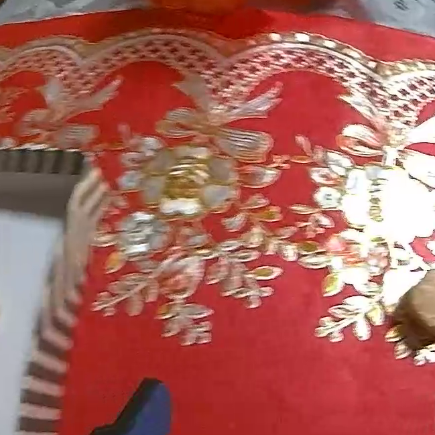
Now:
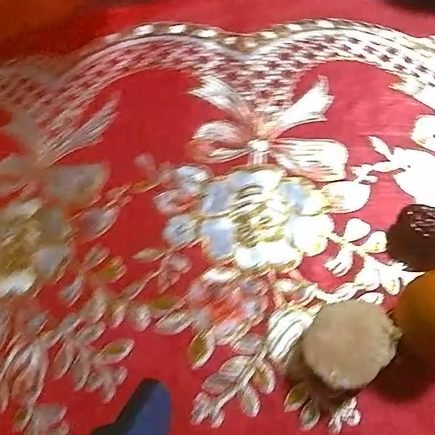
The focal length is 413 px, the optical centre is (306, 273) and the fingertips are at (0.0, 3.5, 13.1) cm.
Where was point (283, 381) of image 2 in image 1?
[389, 319]
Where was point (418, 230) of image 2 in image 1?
out of view
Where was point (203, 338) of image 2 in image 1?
[335, 277]
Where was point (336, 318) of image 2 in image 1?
out of view
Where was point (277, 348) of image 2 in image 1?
[388, 296]
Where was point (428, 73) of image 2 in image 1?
out of view
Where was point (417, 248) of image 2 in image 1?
out of view
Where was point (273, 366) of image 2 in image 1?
[384, 307]
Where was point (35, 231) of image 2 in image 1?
[205, 172]
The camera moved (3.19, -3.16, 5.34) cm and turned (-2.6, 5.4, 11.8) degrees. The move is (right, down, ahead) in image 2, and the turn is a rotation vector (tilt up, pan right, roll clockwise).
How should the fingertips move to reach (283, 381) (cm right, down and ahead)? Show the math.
Match in image 1: (389, 319)
Lens distortion: small
Without the rotation = (389, 319) rotated by (2.6, -5.4, -11.8) degrees = (355, 286)
Disparity in y = 286 - 381 = -95 px
Pixels from centre = 286 - 273 = 13 px
Depth = (focal length * move down - pixels from centre * move ahead) / disparity = (413 * (-3.16) - 13 * 5.34) / (-95) = (-1305.08 - 69.42) / (-95) = -1374.5 / (-95) = 14.5 cm
Right of the camera = (x - centre x) * depth / focal length = (283 - 306) * 14.5 / 413 = -0.8 cm
Down from the camera = (y - centre y) * depth / focal length = (381 - 273) * 14.5 / 413 = 3.8 cm
Offset = (right, down, depth) - fingertips = (-0.8, 3.8, 14.5) - (0.0, 3.5, 13.1) = (-0.8, 0.3, 1.4) cm
Is that point where the fingertips would close? maybe
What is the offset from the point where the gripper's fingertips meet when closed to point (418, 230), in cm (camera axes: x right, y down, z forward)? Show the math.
Match in image 1: out of view, so can't triangulate
Depth by eye ≈ 15.7 cm
Right of the camera ≈ 4.4 cm
Down from the camera ≈ -1.7 cm
Offset = (right, down, depth) - fingertips = (4.4, -1.7, 15.7) - (0.0, 3.5, 13.1) = (4.4, -5.2, 2.6) cm
Is that point where the fingertips would close? no
